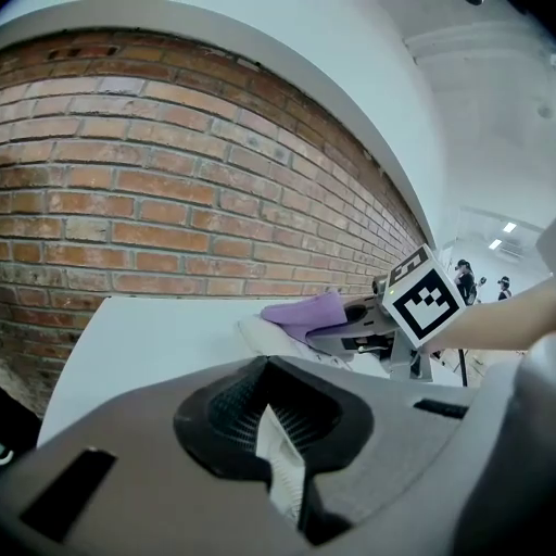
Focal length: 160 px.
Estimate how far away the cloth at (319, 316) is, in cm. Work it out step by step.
Actual size ≈ 9.6 cm
Edge pixels: (280, 326), (344, 310)
Size in the image = sqrt((344 - 280)^2 + (326 - 310)^2) = 66 px
Depth = focal length * actual size / size in the image = 160 * 9.6 / 66 = 23.3 cm
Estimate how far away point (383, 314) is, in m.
0.164
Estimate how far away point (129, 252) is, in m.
0.319
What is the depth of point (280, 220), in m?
0.490
